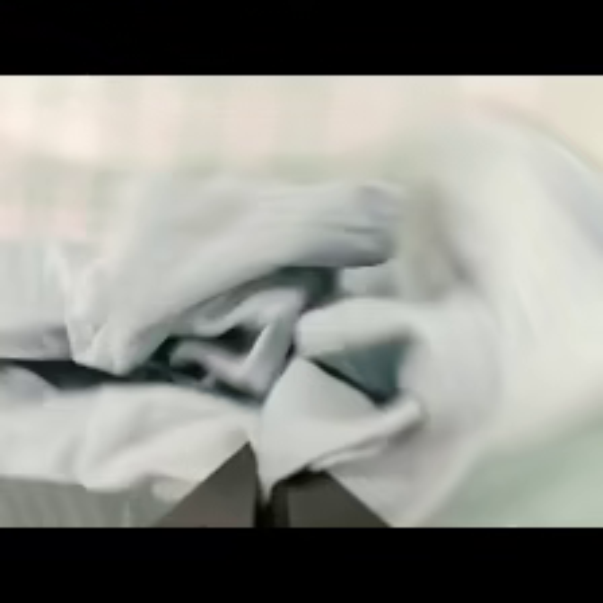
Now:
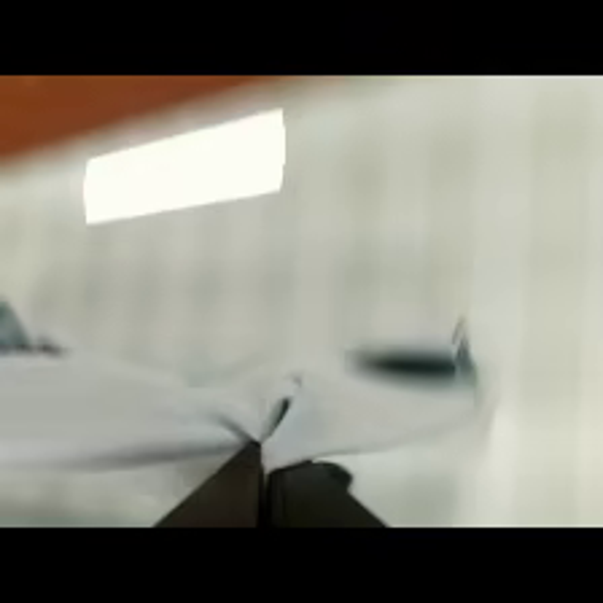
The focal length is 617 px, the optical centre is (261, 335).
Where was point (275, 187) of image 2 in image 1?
out of view
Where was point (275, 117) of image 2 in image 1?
out of view
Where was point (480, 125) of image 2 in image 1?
out of view
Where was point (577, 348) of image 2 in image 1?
out of view
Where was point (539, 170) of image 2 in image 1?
out of view
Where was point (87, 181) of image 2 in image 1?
out of view
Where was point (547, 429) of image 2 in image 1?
out of view
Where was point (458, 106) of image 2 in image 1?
out of view
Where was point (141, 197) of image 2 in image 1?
out of view
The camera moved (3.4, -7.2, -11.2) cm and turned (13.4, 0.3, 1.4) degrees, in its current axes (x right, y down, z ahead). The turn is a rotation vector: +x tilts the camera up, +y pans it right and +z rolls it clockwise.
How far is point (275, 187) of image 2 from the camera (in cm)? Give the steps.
Same point in image 1: out of view, so can't triangulate
Depth by eye ~ 54.0 cm
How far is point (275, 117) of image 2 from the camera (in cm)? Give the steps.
Same point in image 1: out of view, so can't triangulate
Depth by eye ~ 54.8 cm
